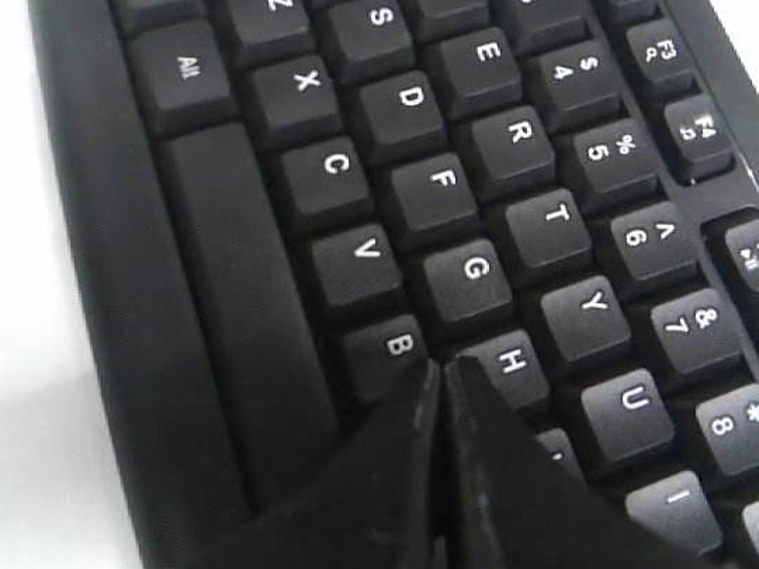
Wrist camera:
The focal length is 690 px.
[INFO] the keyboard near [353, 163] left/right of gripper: left
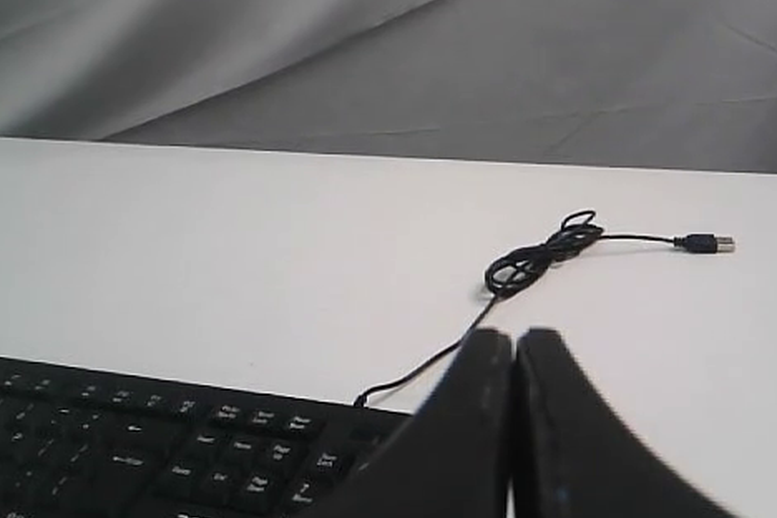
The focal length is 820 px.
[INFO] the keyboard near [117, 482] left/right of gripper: left
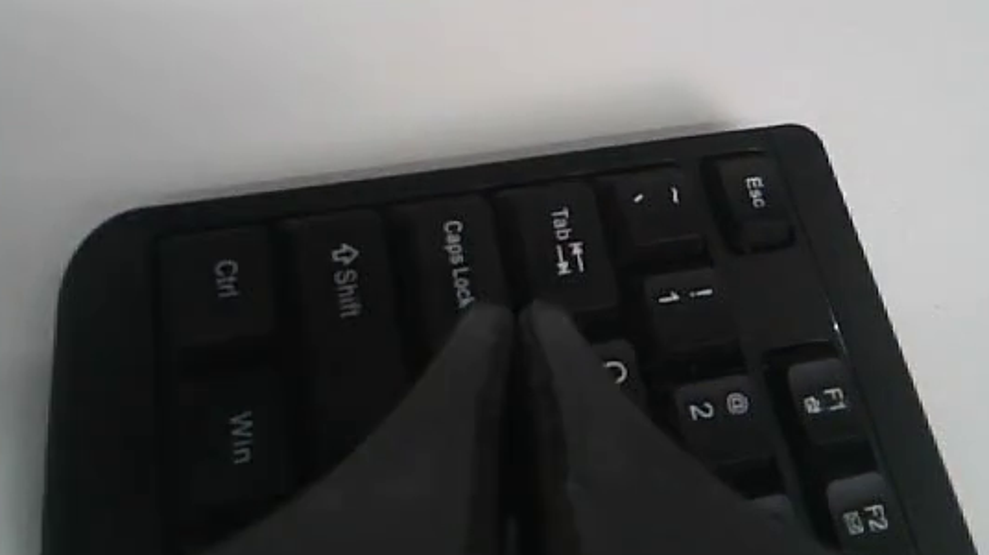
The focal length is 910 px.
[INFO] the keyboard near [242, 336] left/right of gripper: left
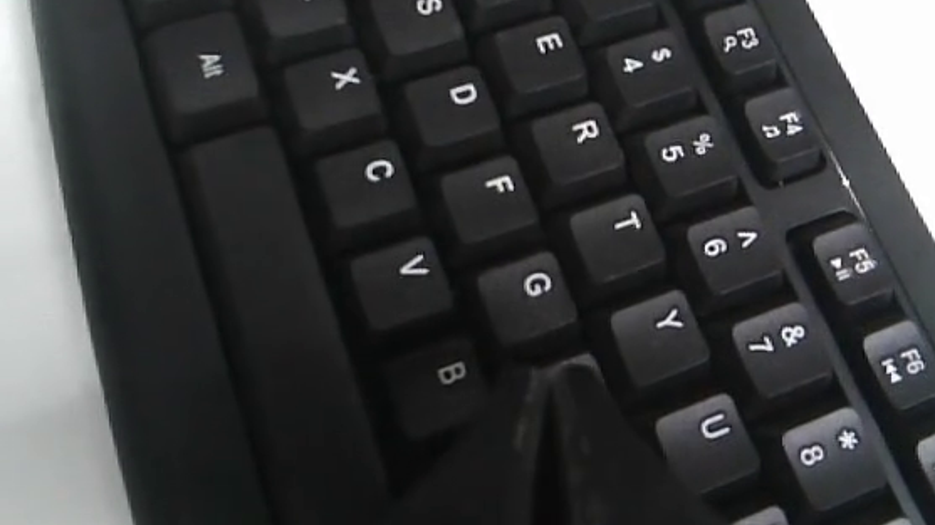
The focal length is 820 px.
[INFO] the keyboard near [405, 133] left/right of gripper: left
